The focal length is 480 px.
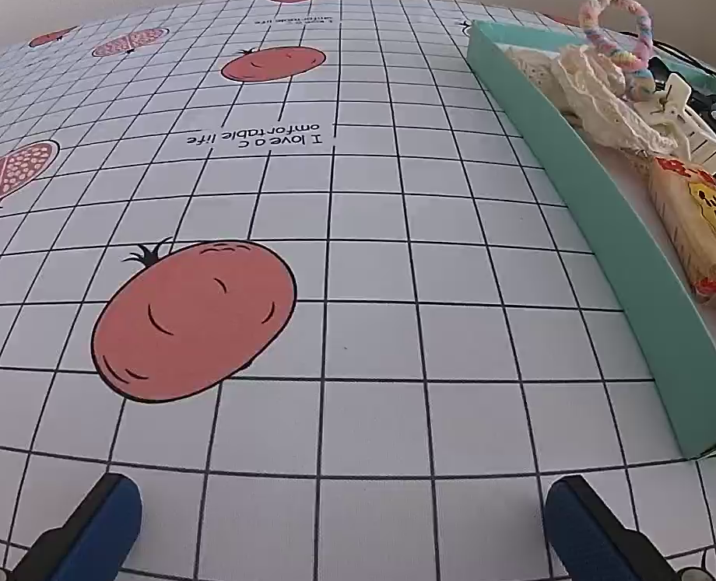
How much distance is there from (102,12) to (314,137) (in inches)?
19.13

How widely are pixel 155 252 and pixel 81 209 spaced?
0.185 ft

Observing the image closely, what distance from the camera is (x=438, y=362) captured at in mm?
138

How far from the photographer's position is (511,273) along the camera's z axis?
0.164m

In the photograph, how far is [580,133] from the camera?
22.7 centimetres

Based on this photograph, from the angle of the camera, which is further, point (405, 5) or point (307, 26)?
point (405, 5)

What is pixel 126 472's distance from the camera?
0.362 ft

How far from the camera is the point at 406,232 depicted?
0.579ft

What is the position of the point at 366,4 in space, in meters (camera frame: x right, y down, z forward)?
(0.010, -0.279, 0.405)

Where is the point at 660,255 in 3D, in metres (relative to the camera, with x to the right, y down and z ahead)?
(0.096, -0.014, 0.131)

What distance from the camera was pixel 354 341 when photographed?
14.2 centimetres

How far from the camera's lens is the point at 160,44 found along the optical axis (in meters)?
0.339

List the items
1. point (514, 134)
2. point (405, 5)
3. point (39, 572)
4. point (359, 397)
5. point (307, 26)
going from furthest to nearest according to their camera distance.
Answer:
1. point (405, 5)
2. point (307, 26)
3. point (514, 134)
4. point (359, 397)
5. point (39, 572)

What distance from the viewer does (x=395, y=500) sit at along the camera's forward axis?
11.0 cm

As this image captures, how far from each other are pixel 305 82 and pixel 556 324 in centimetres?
20.5

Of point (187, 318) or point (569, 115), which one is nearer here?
point (187, 318)

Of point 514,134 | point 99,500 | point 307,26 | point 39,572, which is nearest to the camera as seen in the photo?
point 39,572

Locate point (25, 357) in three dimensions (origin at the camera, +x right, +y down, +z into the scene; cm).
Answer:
(-11.3, 2.0, 13.4)

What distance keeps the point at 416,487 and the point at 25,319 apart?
0.480ft

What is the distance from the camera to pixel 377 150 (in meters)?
0.215

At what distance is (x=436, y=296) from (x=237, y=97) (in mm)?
178

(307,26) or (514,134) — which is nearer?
(514,134)

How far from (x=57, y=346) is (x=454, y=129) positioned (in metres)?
0.204
